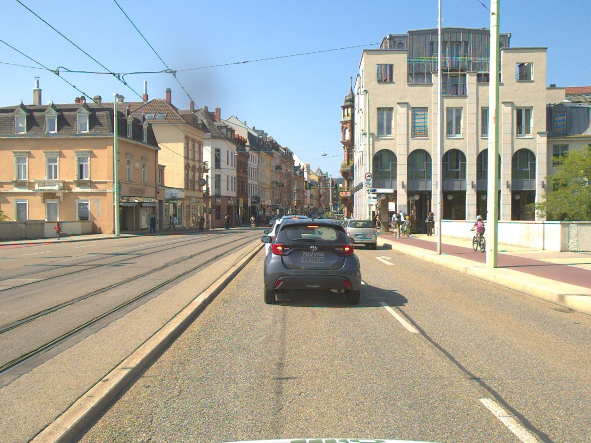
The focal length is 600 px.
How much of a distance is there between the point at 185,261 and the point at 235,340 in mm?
12870

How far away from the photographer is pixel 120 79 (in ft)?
54.6

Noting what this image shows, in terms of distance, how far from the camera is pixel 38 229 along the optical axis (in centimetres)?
4229

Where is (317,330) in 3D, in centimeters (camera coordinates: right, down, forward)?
(29, 141, 810)

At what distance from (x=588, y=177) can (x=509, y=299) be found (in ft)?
115

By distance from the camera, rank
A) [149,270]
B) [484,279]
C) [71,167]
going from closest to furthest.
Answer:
[484,279] → [149,270] → [71,167]

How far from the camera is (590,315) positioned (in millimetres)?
9652

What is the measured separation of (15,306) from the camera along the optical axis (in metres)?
9.86

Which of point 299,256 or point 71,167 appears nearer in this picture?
point 299,256

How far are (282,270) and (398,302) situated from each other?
2.35 metres

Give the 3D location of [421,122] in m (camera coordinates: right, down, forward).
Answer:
(10.43, -7.83, 49.19)

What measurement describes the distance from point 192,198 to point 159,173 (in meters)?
9.41

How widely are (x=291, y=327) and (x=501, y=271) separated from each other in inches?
332

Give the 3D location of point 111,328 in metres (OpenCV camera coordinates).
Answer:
(-2.37, 1.32, 7.74)

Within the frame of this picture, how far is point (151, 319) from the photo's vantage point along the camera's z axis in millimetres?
8387

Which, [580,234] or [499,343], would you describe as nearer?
[499,343]

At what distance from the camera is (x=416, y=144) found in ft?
161

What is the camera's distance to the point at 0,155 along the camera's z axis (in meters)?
52.8

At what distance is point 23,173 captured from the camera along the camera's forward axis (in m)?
52.8

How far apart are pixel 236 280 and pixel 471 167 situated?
38.5m

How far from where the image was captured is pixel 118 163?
52775mm

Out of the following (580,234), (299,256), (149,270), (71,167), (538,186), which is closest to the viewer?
(299,256)
